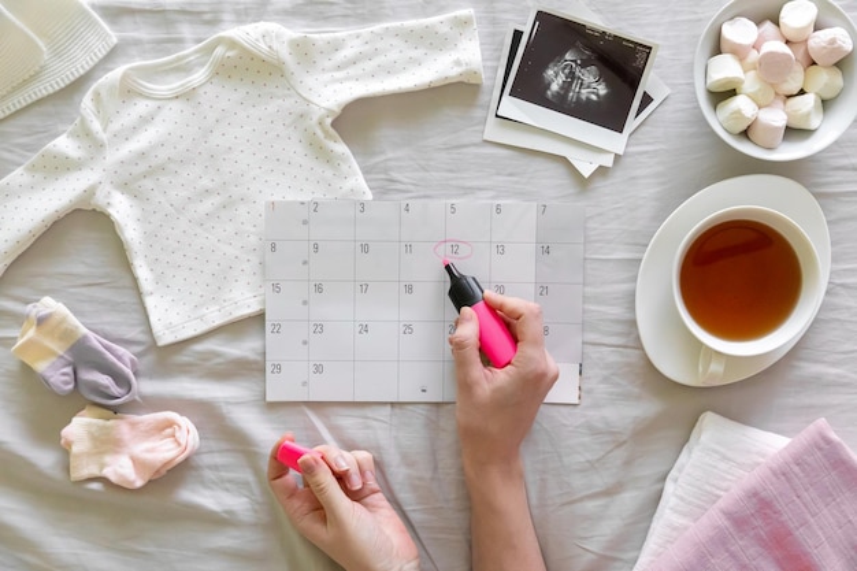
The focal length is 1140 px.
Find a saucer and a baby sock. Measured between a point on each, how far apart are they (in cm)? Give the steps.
Saucer: at (663, 254), depth ≈ 74.5 cm
Baby sock: at (126, 445), depth ≈ 75.2 cm
Difference across the image ≈ 37.4 cm
Depth difference = 75.2 - 74.5 = 0.7 cm
Distance = √(difference across the image² + depth difference²) = √(37.4² + 0.7²) = 37.4 cm
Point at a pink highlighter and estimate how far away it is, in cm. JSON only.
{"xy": [486, 315], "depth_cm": 72.5}
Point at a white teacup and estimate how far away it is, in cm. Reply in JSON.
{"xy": [745, 285], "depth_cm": 72.9}
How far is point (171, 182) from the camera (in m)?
0.759
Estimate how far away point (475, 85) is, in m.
0.764
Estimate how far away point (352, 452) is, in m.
0.751
